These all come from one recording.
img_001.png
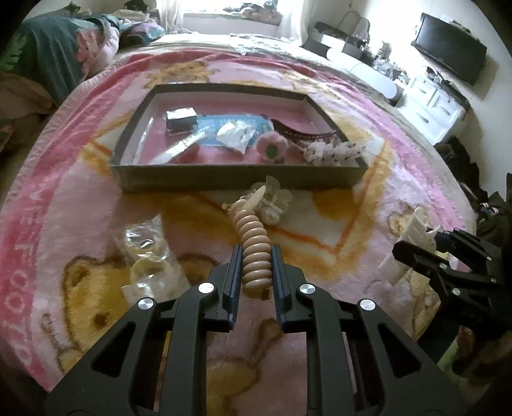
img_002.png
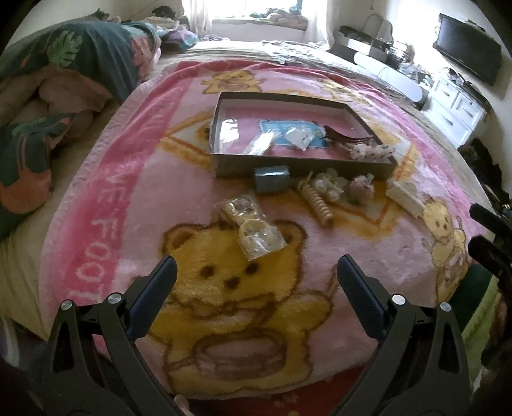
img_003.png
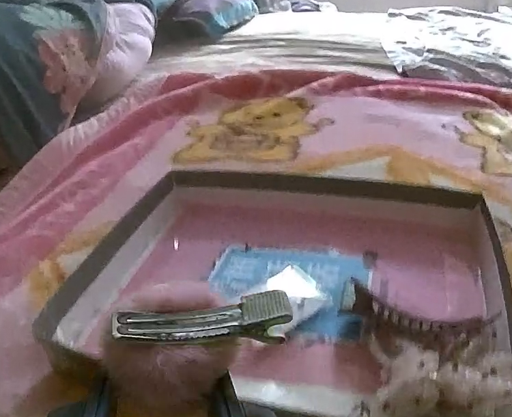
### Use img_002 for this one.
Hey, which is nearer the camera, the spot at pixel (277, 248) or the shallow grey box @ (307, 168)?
the spot at pixel (277, 248)

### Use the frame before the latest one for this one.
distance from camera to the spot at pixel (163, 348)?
5.3 inches

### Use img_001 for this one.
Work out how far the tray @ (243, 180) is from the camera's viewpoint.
7.6 inches

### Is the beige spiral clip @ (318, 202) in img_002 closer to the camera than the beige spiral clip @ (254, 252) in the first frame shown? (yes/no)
no

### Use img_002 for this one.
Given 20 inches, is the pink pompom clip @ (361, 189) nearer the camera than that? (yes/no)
yes

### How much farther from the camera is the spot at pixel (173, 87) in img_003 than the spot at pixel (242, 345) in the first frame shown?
24.0 inches

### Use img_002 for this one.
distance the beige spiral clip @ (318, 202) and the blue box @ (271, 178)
2.5 inches

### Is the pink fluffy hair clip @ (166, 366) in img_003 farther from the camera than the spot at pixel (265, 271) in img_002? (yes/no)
no

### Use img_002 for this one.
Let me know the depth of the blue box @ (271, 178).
9.1 inches

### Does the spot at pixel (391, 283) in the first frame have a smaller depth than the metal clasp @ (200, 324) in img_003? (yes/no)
no

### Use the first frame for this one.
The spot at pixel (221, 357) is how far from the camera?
4.2 inches

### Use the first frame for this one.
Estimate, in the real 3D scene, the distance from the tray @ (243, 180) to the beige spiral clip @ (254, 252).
3.9 inches

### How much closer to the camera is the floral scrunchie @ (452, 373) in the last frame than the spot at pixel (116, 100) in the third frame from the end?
4.2 inches

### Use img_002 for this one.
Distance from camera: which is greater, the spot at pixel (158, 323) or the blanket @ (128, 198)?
the blanket @ (128, 198)

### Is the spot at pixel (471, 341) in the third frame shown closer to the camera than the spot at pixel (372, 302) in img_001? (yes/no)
no

